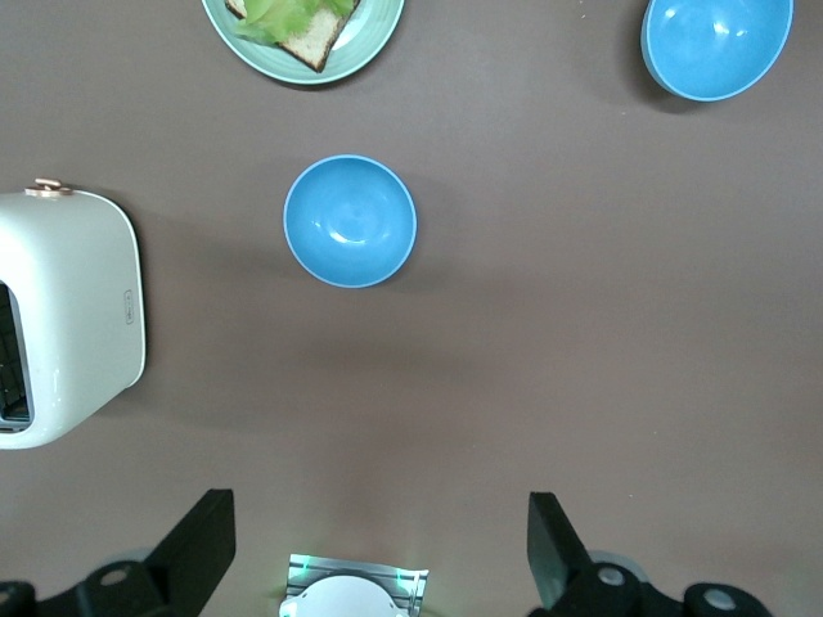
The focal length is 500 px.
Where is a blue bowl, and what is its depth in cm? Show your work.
Location: (350, 219)
Endpoints: (302, 173), (398, 269)
Size in pixels = sqrt((398 - 302)**2 + (269 - 173)**2) = 136 px
Actual size ~ 13.7 cm
Depth = focal length * actual size / size in pixels = 500 * 13.7 / 136 = 50.4 cm
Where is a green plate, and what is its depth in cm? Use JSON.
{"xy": [374, 28], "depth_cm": 49.1}
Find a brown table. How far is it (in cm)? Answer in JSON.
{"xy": [540, 387], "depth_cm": 62.3}
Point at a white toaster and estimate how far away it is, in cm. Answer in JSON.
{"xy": [71, 328], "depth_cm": 45.0}
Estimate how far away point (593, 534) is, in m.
0.693
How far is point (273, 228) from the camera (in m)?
0.559
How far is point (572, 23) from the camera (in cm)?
50.1
